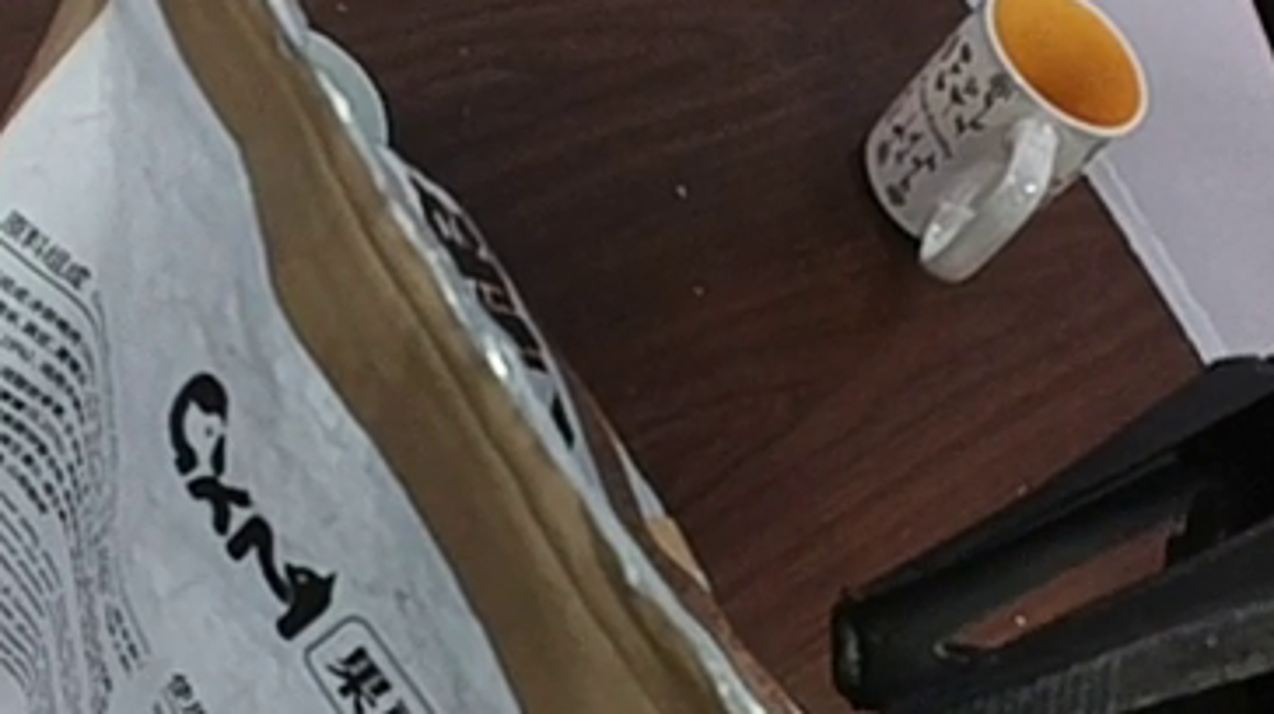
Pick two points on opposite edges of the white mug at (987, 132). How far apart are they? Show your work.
True span ≈ 13.9 cm
Opposite edges: (899, 221), (1105, 16)
Span in pixels = √((1105 - 899)² + (221 - 16)²) = 291 px
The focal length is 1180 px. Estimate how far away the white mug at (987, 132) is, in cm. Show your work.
Depth = focal length × true span / span in pixels = 1180 × 13.9 / 291 = 56.4 cm
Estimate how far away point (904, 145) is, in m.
0.540
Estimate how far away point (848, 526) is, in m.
0.500
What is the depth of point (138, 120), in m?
0.167
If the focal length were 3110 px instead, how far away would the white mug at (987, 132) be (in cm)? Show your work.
Depth = focal length × true span / span in pixels = 3110 × 13.9 / 291 = 148.6 cm
